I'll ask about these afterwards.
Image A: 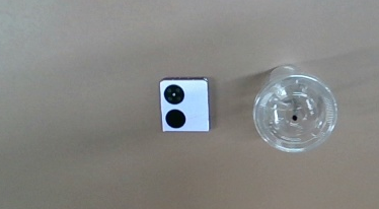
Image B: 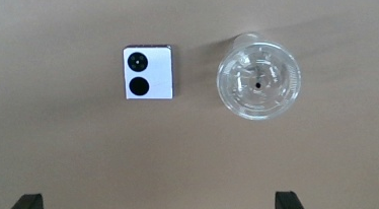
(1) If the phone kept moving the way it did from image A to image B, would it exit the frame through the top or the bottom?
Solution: The top
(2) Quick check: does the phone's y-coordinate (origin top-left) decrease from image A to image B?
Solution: Yes
